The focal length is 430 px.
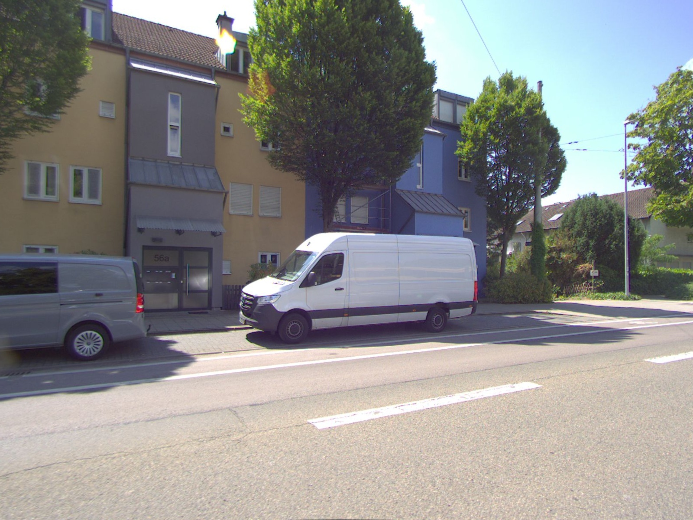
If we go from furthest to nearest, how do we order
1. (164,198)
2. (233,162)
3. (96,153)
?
(233,162)
(96,153)
(164,198)

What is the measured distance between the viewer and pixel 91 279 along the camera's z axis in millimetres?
8050

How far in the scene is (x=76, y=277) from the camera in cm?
792

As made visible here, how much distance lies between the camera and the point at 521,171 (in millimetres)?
20738

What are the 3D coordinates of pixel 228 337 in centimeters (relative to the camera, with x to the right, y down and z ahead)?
(-282, 178, 1017)

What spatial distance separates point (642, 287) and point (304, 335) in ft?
96.0

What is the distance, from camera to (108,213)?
15.3m

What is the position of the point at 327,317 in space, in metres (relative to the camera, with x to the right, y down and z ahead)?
(-0.47, 1.37, 10.44)

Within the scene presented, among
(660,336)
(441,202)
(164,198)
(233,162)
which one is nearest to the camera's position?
(660,336)

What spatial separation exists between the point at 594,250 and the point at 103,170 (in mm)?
28961

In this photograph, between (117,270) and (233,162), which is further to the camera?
(233,162)

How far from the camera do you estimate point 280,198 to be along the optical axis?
60.7 feet

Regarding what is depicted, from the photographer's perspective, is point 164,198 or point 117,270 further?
point 164,198

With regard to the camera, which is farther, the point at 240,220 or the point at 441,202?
the point at 441,202

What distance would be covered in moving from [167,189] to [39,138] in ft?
15.7

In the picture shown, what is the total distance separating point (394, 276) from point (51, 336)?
763 cm

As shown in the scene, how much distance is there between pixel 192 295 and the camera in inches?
562

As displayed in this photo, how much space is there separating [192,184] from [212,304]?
12.9 feet

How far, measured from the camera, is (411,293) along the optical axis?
1159cm

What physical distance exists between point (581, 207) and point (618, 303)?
10.3 metres

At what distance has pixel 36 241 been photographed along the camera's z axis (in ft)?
46.8

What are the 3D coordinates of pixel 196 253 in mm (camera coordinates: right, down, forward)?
(-5074, -205, 14440)

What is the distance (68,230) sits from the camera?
1470cm
